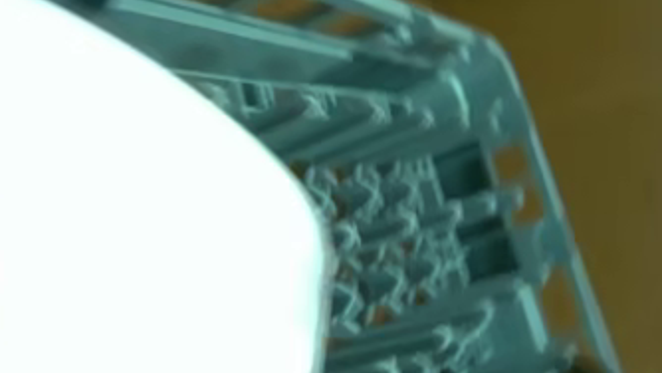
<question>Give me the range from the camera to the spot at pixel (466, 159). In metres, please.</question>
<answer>I'd say 0.456 m.</answer>
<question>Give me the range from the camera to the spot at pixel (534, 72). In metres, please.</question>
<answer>I'd say 0.590 m.</answer>
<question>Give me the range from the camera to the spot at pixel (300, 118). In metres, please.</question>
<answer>I'd say 0.353 m.</answer>
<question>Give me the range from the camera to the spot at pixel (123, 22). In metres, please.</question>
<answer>I'd say 0.245 m.</answer>
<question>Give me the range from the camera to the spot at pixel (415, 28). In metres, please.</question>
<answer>I'd say 0.360 m.</answer>
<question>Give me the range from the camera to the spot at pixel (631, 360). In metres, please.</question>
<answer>I'd say 0.567 m.</answer>
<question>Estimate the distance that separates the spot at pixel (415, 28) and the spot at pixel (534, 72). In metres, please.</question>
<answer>About 0.272 m, straight-line.</answer>
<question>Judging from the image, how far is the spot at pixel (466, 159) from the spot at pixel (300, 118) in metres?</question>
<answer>approx 0.155 m</answer>
